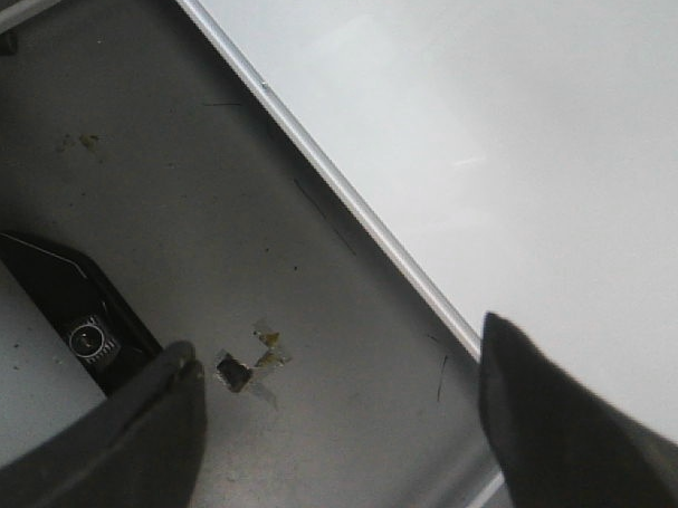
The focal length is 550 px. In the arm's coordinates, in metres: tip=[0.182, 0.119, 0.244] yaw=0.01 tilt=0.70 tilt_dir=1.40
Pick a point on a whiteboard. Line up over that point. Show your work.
Whiteboard: at (498, 120)
Spot straight below the gripper: (269, 410)
Offset right in the image ≈ 0.129 m
Offset up in the image ≈ 0.164 m
Image right, in the arm's axes = (cos(yaw), sin(yaw)) = (cos(0.01), sin(0.01)) = (1.000, 0.010)
Image up, in the arm's axes = (-sin(yaw), cos(yaw)) = (-0.010, 1.000)
Move = offset right × image right + offset up × image up = 0.129 × (1.000, 0.010) + 0.164 × (-0.010, 1.000) = (0.127, 0.165) m
New position = tip + move = (0.182, 0.119) + (0.127, 0.165) = (0.309, 0.284) m
Distance to move = √(0.127² + 0.165²) = 0.208 m
Lined up already (within 0.02 m)? 0.208 ≥ 0.02, so no
